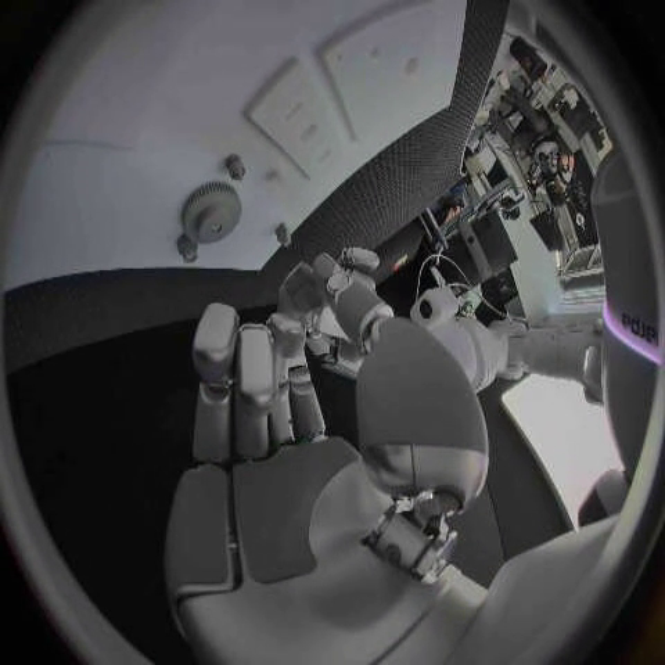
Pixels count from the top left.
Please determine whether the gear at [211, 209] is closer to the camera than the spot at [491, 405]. Yep
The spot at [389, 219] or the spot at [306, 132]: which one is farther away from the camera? spot at [389, 219]
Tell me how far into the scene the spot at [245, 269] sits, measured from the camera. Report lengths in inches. 11.5
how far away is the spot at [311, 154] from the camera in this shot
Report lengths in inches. 6.3
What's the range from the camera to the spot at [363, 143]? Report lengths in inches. 7.1
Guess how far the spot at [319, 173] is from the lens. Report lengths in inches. 7.6
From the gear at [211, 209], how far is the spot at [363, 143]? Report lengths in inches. 7.2
